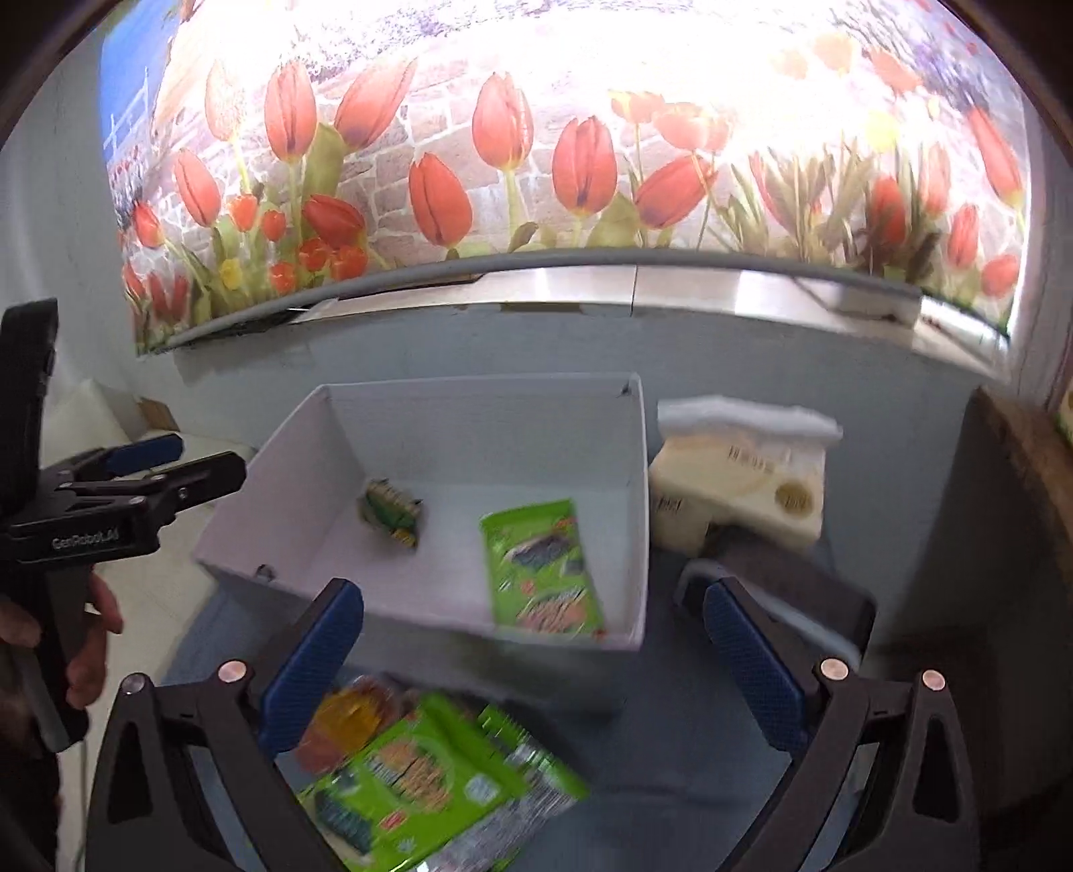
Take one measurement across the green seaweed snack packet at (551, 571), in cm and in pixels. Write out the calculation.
Physical size ≈ 7.2 cm
Edges: (490, 581), (585, 566)
Apparent size = √((585 - 490)² + (581 - 566)²) = 96 px
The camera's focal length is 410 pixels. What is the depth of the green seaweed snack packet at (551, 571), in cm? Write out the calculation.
Depth = focal length · physical size / apparent size = 410 · 7.2 / 96 = 30.8 cm
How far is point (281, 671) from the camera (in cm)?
6.5
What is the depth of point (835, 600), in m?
0.188
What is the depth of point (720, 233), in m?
0.316
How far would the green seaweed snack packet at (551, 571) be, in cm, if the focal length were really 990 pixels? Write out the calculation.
Depth = focal length · physical size / apparent size = 990 · 7.2 / 96 = 74.2 cm
